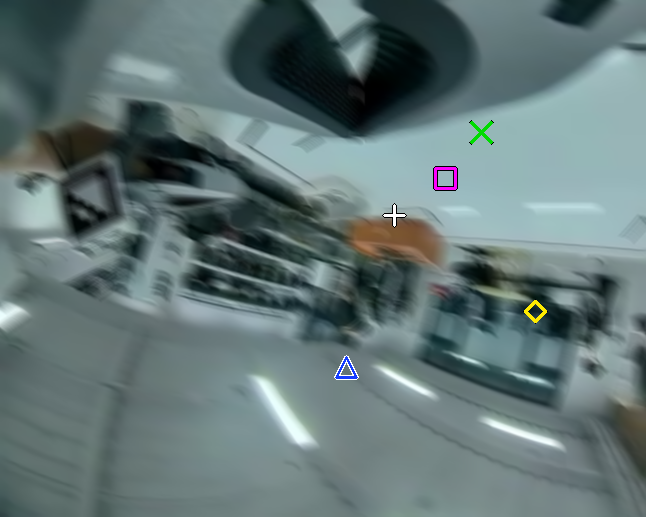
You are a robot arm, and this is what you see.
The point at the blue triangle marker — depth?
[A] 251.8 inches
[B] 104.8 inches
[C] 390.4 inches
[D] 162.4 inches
D
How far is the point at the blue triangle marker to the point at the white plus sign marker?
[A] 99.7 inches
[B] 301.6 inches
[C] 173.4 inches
C
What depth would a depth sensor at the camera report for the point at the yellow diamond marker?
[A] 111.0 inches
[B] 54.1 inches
A
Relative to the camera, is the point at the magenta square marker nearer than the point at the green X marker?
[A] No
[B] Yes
A
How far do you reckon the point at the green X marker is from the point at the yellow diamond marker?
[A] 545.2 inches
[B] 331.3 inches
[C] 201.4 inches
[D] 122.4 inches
C
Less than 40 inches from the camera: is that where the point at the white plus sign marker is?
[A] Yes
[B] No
A
